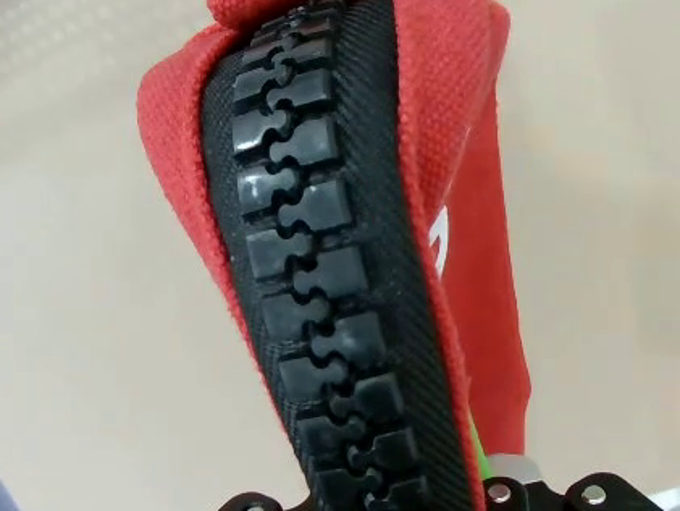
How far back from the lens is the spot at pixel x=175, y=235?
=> 13.4 inches
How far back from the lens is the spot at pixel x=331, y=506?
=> 2.9 inches
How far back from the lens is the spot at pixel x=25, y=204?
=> 13.8 inches
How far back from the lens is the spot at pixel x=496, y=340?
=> 6.1 inches
